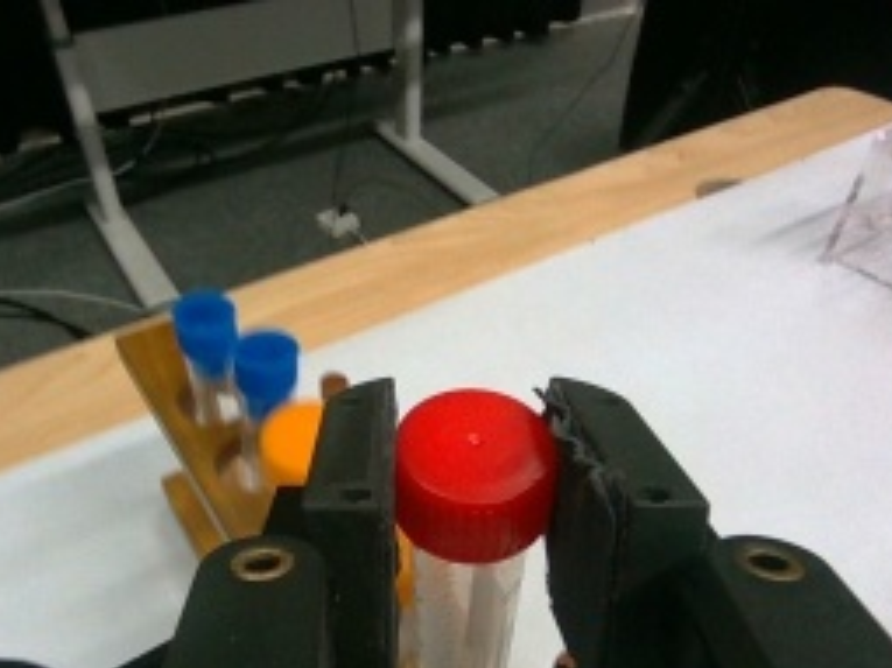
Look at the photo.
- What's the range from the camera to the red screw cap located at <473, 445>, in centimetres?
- 9.3 centimetres
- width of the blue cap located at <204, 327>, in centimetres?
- 1.6 centimetres
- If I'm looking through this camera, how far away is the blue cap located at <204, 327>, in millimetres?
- 198 millimetres
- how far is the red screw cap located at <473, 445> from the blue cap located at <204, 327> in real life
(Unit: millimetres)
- 123 millimetres
